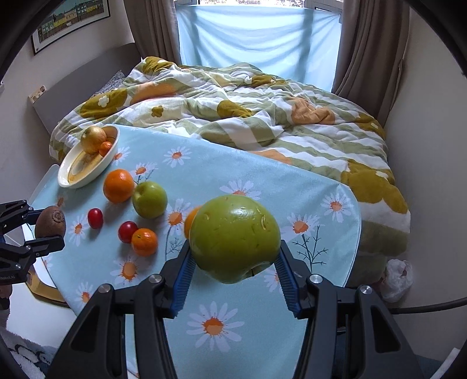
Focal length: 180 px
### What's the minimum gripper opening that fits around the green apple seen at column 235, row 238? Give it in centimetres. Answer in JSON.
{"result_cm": 4.9}

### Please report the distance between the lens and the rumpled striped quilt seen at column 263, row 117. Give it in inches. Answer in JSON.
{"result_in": 23.3}

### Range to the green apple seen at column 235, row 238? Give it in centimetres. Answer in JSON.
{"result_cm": 8.3}

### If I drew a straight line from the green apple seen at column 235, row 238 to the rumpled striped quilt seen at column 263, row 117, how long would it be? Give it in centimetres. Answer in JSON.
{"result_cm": 60.7}

